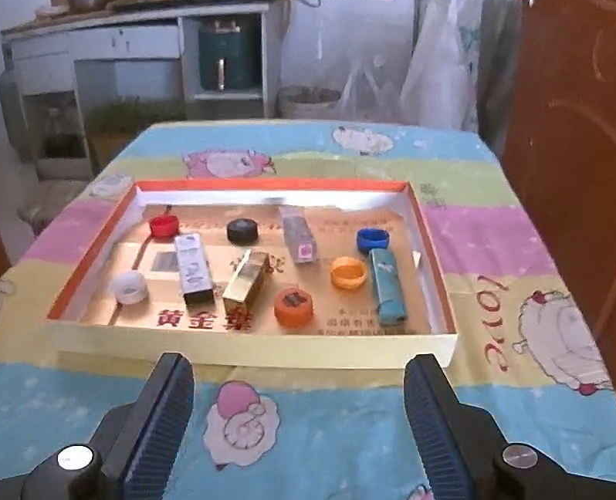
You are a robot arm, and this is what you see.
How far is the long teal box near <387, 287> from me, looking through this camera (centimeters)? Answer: Around 37.4 centimeters.
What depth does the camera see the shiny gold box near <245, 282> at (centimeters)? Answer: Around 37.3 centimeters.
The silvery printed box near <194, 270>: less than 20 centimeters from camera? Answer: No.
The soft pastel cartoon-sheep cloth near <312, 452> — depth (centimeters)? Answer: Around 26.9 centimeters.
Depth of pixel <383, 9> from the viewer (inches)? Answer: Around 77.6 inches.
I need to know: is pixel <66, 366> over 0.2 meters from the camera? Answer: Yes.
